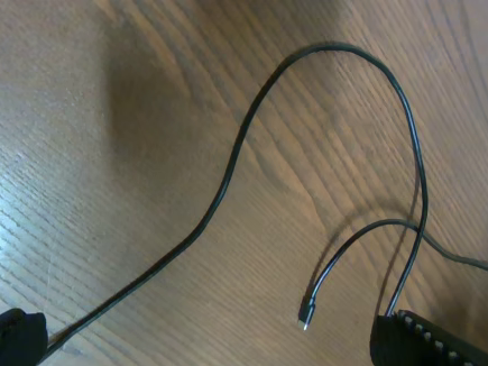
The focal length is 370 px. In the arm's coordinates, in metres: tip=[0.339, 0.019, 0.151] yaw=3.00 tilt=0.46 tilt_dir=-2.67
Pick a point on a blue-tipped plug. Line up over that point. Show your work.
Blue-tipped plug: pixel (306, 309)
Spot straight below the gripper: (117, 209)
Error right in the image ~ 0.156 m
Error up in the image ~ -0.100 m
Image right, in the arm's axes = (cos(yaw), sin(yaw)) = (cos(3.00), sin(3.00)) = (-0.990, 0.141)
Image up, in the arm's axes = (-sin(yaw), cos(yaw)) = (-0.141, -0.990)
Move = error right * image right + error up * image up = 0.156 * (-0.990, 0.141) + (-0.100) * (-0.141, -0.990) = (-0.140, 0.121) m
New position = tip + move = (0.339, 0.019) + (-0.140, 0.121) = (0.199, 0.140) m
Distance to move = sqrt((-0.140)**2 + 0.121**2) = 0.185 m
Lined up before moving (within 0.02 m)? 0.185 >= 0.02, so no
